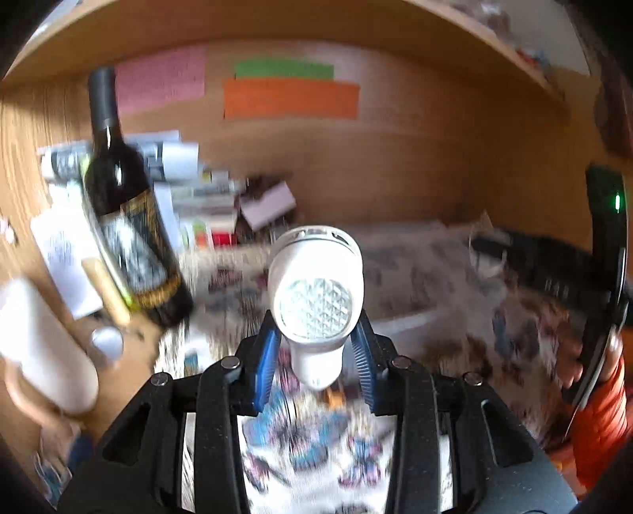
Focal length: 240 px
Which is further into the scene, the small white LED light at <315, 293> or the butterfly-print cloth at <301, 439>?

the butterfly-print cloth

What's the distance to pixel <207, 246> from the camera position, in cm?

approximately 28.4 centimeters

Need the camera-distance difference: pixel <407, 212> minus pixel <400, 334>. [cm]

approximately 22.5 centimeters

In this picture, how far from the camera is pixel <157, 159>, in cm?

approximately 19.7 centimeters

